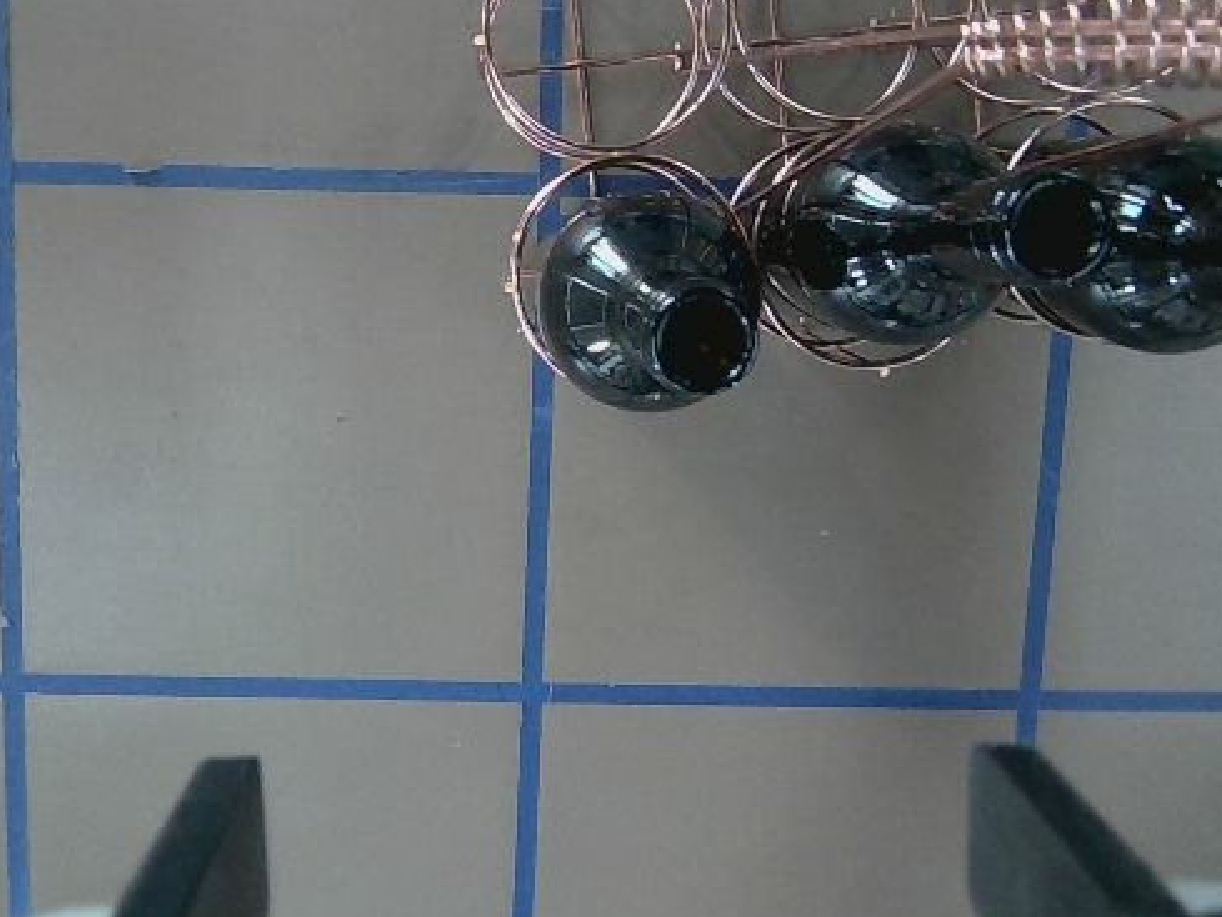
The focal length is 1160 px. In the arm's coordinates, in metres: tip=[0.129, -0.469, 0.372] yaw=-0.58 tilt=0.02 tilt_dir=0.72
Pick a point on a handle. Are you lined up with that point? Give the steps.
Handle: at (1168, 21)
Going straight down, the gripper lands at: (547, 416)
Offset right in the picture: about 0.103 m
Offset up in the picture: about 0.112 m
Picture right, in the arm's axes = (cos(yaw), sin(yaw)) = (cos(-0.58), sin(-0.58)) = (0.836, -0.548)
Picture up, in the arm's axes = (-sin(yaw), cos(yaw)) = (0.548, 0.836)
Move = offset right * picture right + offset up * picture up = 0.103 * (0.836, -0.548) + 0.112 * (0.548, 0.836) = (0.147, 0.037) m
Target = tip + move = (0.129, -0.469) + (0.147, 0.037) = (0.276, -0.432) m
Length of the move = sqrt(0.147^2 + 0.037^2) = 0.152 m
Lined up (within 0.02 m)? 0.152 >= 0.02, so no
